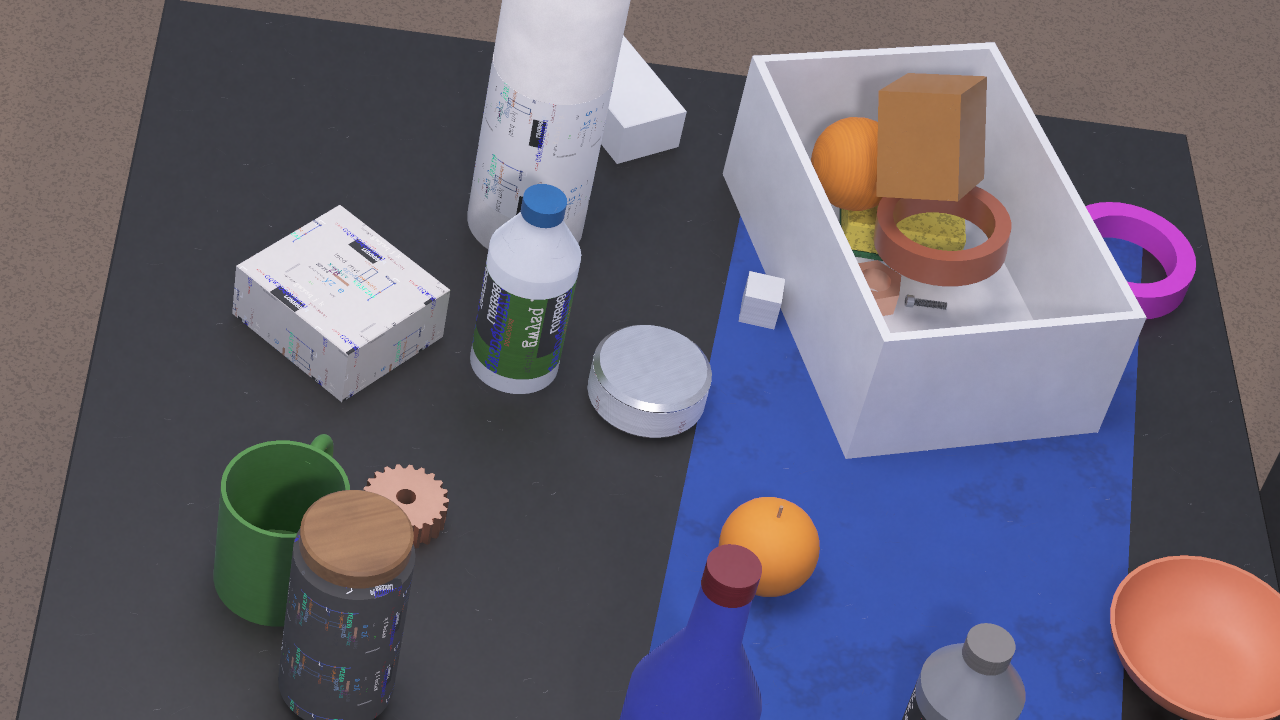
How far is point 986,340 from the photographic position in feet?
6.123

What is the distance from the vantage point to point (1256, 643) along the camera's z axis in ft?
6.065

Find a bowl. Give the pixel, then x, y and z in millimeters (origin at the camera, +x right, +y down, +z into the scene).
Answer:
(1200, 638), at (384, 191, 1853)

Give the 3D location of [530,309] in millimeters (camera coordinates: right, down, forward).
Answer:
(-75, -35, 1852)

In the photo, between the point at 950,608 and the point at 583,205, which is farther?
the point at 583,205

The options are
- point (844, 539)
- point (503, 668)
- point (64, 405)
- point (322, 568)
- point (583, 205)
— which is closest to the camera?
point (322, 568)

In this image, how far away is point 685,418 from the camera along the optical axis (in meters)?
1.895

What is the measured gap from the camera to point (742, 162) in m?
2.068

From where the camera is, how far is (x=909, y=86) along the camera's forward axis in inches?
77.07

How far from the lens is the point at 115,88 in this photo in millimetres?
3037

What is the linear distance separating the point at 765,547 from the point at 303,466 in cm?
30.6

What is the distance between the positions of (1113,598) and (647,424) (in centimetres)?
34.1

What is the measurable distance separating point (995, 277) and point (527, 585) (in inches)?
19.57

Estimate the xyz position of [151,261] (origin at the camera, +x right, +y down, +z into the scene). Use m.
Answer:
(-0.351, -0.071, 1.943)

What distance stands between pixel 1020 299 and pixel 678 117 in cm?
29.9

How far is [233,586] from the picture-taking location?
1.720 metres

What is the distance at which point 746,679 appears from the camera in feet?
4.886

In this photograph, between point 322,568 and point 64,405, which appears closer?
point 322,568
